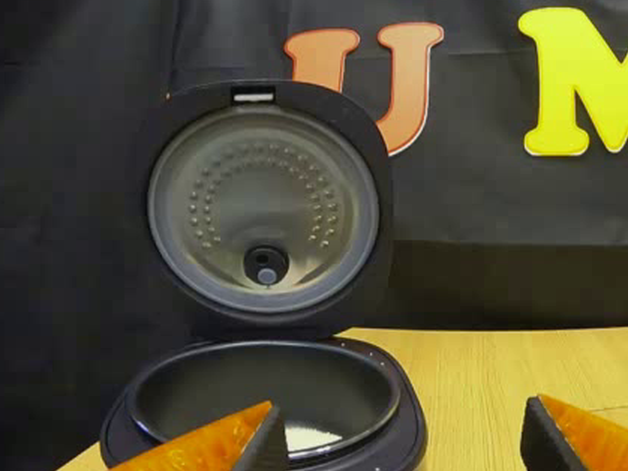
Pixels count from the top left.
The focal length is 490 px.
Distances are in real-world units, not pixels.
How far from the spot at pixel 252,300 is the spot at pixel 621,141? 63.1 centimeters
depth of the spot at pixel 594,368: 57.2 centimeters
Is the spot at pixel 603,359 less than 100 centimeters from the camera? Yes
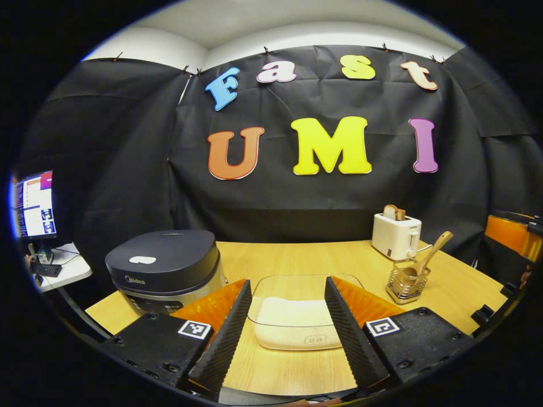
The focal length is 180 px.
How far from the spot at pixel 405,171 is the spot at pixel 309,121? 48.8 centimeters
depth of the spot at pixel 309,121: 70.4 centimeters
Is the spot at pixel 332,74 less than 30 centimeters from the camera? No
